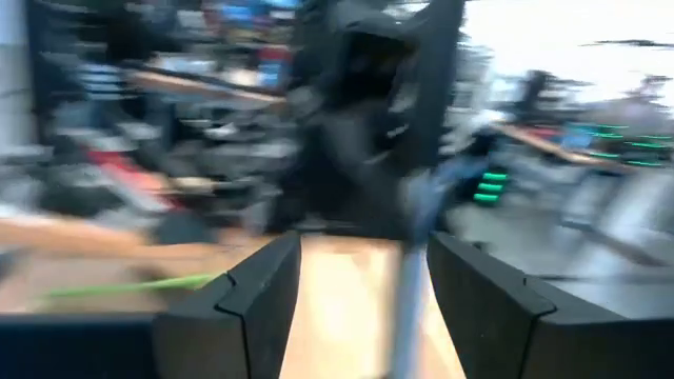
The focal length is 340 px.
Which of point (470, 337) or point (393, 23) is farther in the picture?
point (393, 23)

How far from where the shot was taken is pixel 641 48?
2917 mm

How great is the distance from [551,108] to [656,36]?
92.9 cm

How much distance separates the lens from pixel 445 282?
0.092 meters

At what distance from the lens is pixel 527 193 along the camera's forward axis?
3.583 meters

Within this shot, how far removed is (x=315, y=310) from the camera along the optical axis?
466mm

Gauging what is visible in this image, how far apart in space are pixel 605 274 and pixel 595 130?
4.196 feet

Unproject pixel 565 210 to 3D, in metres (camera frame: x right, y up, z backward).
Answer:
(2.207, -0.212, -3.242)

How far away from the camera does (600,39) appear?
299.8cm

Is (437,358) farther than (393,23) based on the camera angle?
Yes

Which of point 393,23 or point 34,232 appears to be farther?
point 34,232

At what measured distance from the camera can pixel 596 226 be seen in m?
3.298

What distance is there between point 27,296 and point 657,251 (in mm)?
4620

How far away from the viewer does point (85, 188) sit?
0.415 metres

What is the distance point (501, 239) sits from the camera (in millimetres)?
2925

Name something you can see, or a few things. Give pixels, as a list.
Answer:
- blurred blue-grey stick [409, 262]

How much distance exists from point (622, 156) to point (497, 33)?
158.2 cm

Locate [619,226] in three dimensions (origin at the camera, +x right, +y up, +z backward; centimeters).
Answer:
(279.4, -38.2, -330.8)
